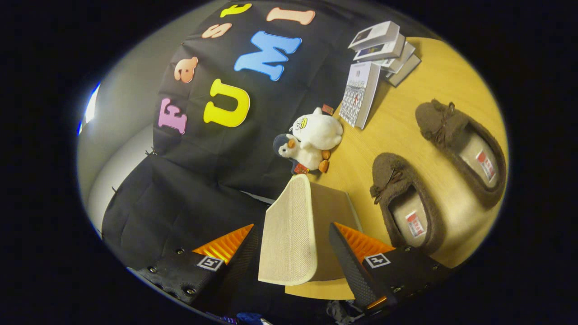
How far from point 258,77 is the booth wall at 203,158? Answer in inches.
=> Around 29.9 in.
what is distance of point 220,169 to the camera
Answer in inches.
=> Around 40.6 in.
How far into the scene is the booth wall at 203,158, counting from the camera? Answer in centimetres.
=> Around 97.3 cm.
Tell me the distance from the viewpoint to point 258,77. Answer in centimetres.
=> Around 66.3 cm.
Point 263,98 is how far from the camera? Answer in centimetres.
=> Around 74.5 cm.
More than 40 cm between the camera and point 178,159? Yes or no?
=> Yes.
